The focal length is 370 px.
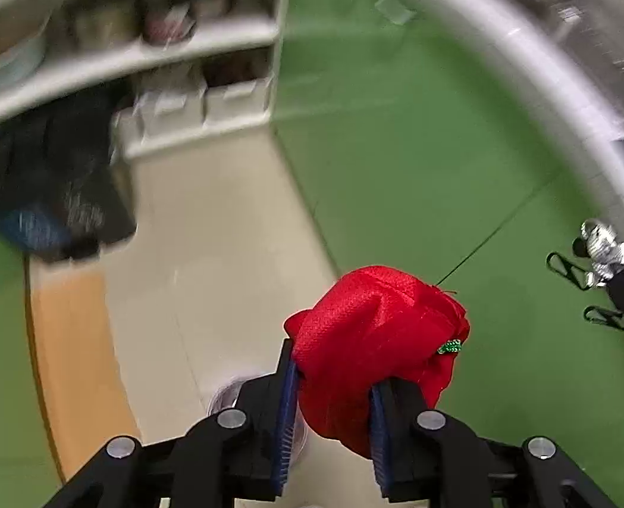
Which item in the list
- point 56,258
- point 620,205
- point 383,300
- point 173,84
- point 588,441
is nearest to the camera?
point 383,300

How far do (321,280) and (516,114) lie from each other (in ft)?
2.59

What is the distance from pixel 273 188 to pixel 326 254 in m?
0.28

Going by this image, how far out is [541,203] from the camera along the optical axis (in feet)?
1.04

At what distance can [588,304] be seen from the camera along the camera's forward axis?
285 millimetres

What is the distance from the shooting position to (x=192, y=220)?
1.08 meters

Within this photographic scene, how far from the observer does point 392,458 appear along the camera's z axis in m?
0.07

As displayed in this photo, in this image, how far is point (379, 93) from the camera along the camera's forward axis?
21.61 inches

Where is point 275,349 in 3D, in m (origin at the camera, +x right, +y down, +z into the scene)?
(-0.098, 0.251, 0.941)

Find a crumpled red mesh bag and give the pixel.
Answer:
(375, 345)

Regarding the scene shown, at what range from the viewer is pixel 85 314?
2.957ft

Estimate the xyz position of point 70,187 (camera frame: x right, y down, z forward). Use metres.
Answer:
(-0.568, -0.158, 0.712)

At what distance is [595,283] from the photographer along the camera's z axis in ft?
0.38

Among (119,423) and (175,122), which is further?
(175,122)

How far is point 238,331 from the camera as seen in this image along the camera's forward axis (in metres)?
0.95

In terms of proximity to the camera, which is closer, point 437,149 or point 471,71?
point 471,71

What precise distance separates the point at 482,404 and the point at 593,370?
25.6 centimetres

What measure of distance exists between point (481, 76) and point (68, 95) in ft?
3.31

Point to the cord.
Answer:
(604, 253)
